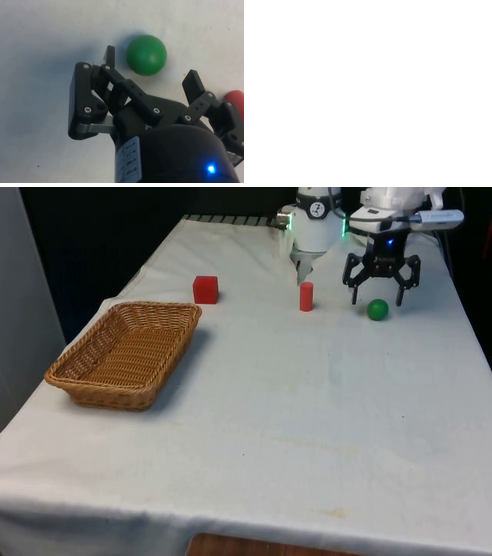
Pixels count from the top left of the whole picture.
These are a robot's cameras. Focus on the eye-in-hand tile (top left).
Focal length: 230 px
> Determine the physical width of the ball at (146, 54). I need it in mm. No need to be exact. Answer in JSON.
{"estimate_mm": 44}
